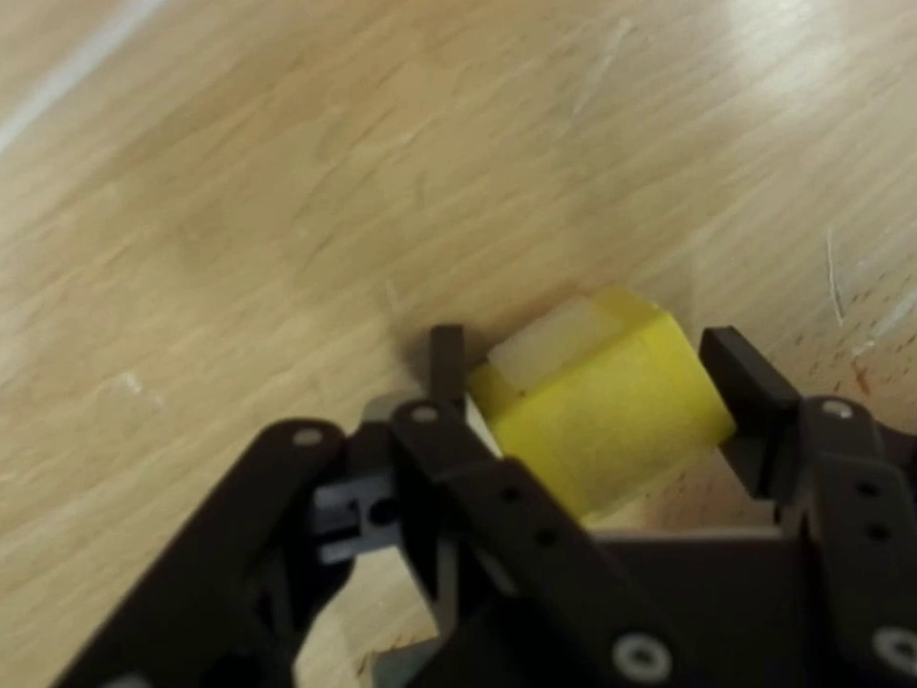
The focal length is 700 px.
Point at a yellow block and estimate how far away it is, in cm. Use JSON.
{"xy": [617, 412], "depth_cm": 13.3}
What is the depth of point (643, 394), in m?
0.134
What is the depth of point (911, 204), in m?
0.171
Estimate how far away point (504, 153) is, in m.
0.145
